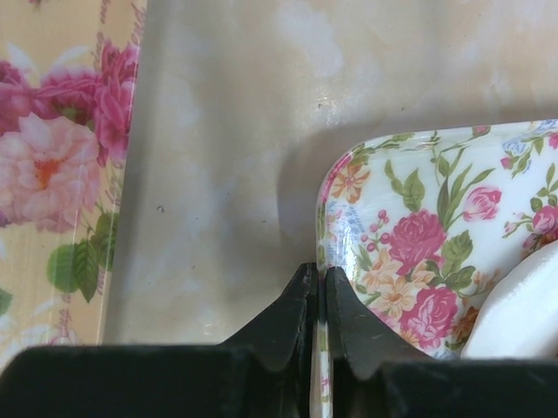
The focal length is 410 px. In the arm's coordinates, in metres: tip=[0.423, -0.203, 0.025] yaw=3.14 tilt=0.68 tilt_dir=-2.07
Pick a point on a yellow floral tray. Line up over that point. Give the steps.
Yellow floral tray: at (27, 69)
Going straight down, the gripper lands at: (315, 272)
Error right in the picture ≈ -0.080 m
Error up in the picture ≈ 0.069 m
Picture right, in the arm's axes = (cos(yaw), sin(yaw)) = (cos(3.14), sin(3.14)) = (-1.000, 0.002)
Picture up, in the arm's axes = (-sin(yaw), cos(yaw)) = (-0.002, -1.000)
Move = error right * picture right + error up * picture up = -0.080 * (-1.000, 0.002) + 0.069 * (-0.002, -1.000) = (0.080, -0.069) m
New position = tip + move = (0.423, -0.203) + (0.080, -0.069) = (0.503, -0.272) m
Length of the move = sqrt(0.080^2 + (-0.069)^2) = 0.106 m
Lined up to begin with (within 0.02 m)? 0.106 >= 0.02, so no
